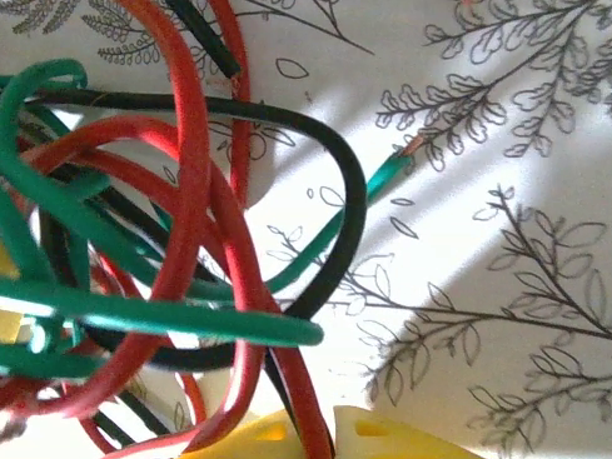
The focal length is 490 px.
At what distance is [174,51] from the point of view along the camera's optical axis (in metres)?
0.071

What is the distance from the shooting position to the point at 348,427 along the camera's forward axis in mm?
80

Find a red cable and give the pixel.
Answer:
(192, 135)

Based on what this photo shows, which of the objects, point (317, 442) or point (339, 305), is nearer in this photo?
point (317, 442)

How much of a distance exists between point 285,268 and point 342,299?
0.012 m

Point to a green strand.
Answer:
[162,315]

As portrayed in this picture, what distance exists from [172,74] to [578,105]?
0.192 ft

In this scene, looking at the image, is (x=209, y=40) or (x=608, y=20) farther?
(x=209, y=40)

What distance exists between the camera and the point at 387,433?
0.077 metres

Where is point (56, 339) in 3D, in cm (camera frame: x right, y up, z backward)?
(-3.3, -1.5, -6.4)

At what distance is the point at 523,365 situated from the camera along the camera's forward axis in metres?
0.079

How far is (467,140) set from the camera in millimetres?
77

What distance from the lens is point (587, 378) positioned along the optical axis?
0.076 meters

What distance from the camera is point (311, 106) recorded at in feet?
0.285

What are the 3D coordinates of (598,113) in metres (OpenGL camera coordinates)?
(0.042, 0.017, -0.070)

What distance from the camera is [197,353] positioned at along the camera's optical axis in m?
0.073

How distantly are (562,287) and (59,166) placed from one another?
80 millimetres

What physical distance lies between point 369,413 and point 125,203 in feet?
0.187
